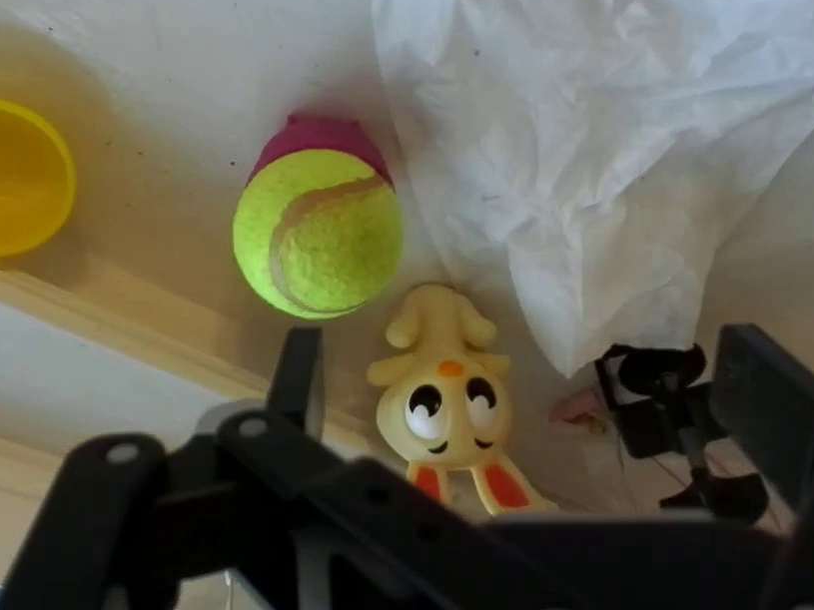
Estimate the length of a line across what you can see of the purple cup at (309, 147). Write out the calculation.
Real size ≈ 4.4 cm
Edge pixels: (263, 148), (377, 147)
Size in pixels = √((377 - 263)² + (148 - 147)²) = 114 px
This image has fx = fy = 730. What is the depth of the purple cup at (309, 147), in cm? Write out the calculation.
Depth = focal length · real size / size in pixels = 730 · 4.4 / 114 = 28.2 cm
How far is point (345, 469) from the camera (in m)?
0.098
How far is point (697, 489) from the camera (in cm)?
32.4
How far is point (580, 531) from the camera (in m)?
0.095
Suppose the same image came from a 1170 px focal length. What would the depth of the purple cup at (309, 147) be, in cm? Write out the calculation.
Depth = focal length · real size / size in pixels = 1170 · 4.4 / 114 = 45.2 cm
